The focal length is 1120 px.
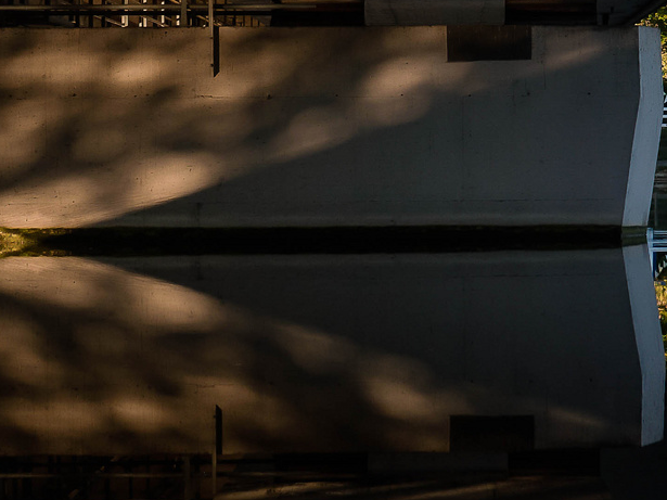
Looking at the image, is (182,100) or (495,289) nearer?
(495,289)

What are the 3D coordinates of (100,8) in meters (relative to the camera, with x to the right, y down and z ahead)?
(-2.74, -2.84, 13.05)

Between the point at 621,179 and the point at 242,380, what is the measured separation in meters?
9.19

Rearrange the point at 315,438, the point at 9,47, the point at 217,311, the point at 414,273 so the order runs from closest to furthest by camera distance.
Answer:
the point at 315,438 → the point at 217,311 → the point at 414,273 → the point at 9,47

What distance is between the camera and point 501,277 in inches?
411

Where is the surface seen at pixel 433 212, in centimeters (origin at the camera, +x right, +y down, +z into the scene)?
(123, -47, 1391)

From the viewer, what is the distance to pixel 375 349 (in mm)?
6657

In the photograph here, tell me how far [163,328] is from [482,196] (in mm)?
7178

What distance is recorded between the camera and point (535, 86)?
13.7m

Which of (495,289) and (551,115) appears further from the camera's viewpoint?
(551,115)

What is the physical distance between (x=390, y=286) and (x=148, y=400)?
4.49 meters

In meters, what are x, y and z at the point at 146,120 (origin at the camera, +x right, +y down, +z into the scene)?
(-2.28, -1.57, 13.61)

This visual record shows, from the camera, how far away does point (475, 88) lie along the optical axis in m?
13.7

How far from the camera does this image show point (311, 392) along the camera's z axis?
5539mm

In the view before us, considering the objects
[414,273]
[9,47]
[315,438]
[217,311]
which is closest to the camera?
[315,438]

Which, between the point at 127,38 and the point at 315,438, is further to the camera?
the point at 127,38

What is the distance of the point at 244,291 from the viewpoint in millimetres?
9520

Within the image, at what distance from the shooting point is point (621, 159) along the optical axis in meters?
13.9

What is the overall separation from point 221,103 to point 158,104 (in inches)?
30.4

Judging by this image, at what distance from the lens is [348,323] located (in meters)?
7.59

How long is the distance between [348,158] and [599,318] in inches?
249

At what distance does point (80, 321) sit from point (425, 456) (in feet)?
13.0

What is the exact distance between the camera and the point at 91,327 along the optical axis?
7.58m
